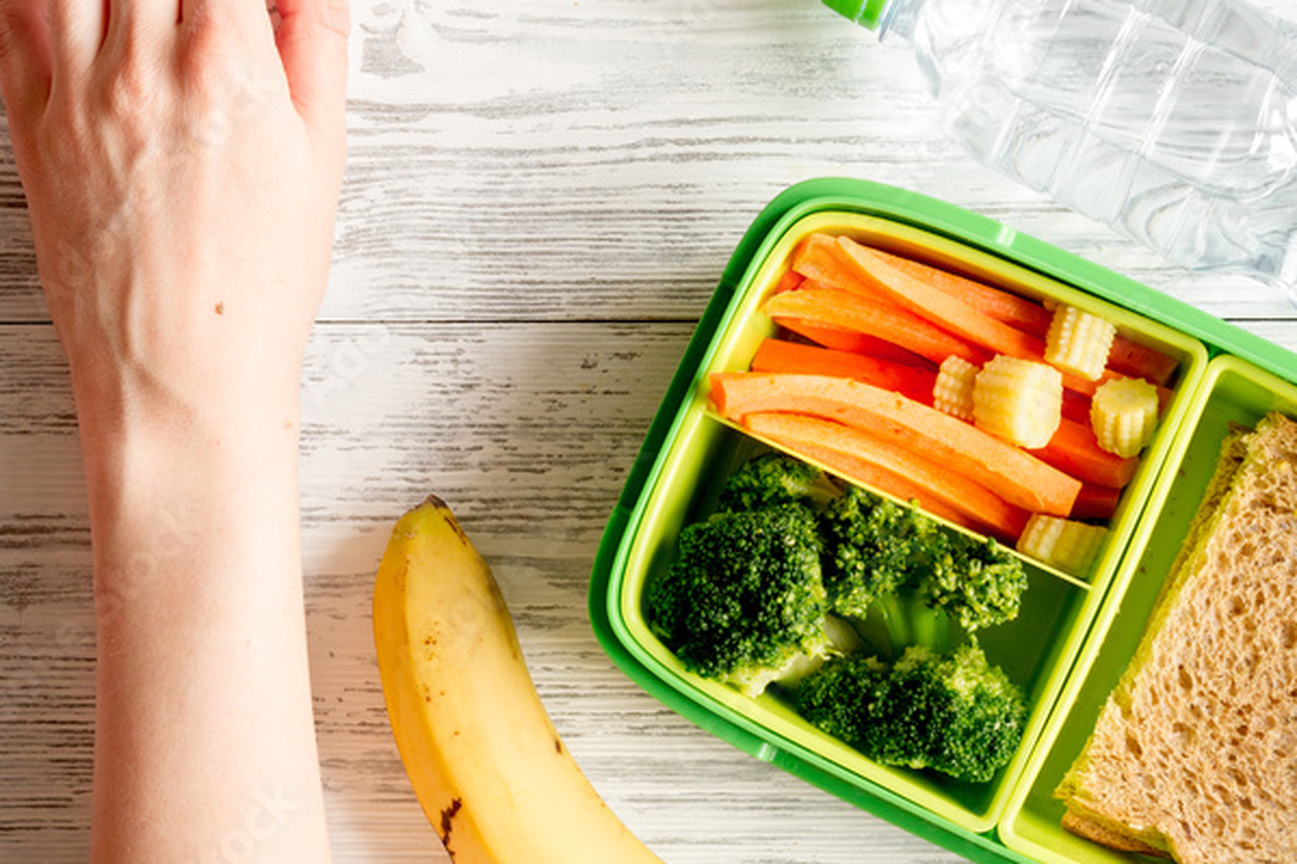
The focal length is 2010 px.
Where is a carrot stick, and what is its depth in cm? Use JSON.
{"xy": [906, 434], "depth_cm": 49.8}
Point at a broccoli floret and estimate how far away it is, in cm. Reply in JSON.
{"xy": [919, 709], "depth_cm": 48.6}
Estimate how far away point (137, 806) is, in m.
0.49
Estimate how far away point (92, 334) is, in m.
0.52
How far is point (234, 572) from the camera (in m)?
0.51
